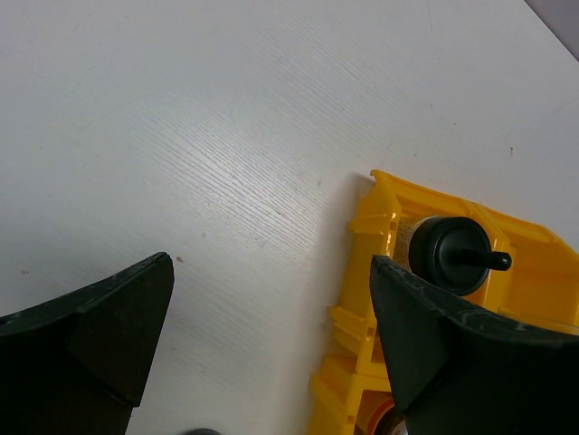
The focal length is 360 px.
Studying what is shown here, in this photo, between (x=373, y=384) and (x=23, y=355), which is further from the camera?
(x=373, y=384)

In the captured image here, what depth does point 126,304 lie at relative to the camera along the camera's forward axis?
105 mm

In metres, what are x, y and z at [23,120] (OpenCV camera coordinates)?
(-0.209, -0.081, 0.284)

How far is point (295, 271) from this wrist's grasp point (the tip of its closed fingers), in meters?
0.20

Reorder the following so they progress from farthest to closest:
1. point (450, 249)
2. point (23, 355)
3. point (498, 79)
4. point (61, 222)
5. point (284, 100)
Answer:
point (498, 79) → point (284, 100) → point (61, 222) → point (450, 249) → point (23, 355)

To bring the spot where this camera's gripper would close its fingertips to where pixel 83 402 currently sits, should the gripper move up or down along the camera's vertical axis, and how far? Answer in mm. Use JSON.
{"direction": "down", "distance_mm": 27}

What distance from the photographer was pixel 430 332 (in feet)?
0.29

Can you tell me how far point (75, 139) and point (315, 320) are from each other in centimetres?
27.2

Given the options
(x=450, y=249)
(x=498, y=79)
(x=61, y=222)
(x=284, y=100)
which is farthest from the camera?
(x=498, y=79)

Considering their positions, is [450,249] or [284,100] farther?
[284,100]

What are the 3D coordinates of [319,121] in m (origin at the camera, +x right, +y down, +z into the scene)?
(0.037, -0.100, 0.359)

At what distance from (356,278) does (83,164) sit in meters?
0.26

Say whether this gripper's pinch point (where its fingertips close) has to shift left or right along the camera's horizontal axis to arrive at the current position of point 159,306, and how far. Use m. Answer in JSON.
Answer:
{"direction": "left", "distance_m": 0.041}

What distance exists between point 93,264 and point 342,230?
232mm

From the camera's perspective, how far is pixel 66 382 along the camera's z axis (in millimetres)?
77

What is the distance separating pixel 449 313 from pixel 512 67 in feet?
1.57

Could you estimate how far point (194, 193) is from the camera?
1.056ft

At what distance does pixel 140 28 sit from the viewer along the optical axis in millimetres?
310

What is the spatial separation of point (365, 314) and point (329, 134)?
0.18 meters

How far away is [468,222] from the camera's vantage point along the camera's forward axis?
0.27 metres

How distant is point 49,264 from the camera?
28.8cm

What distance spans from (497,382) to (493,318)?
0.079 feet

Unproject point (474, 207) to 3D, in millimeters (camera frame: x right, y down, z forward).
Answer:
(195, -14, 359)

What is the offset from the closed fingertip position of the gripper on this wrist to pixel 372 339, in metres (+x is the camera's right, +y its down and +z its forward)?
(0.078, 0.079, 0.136)

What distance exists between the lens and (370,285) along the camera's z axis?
14.9 centimetres

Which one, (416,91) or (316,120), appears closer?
(316,120)

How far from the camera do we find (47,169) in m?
0.29
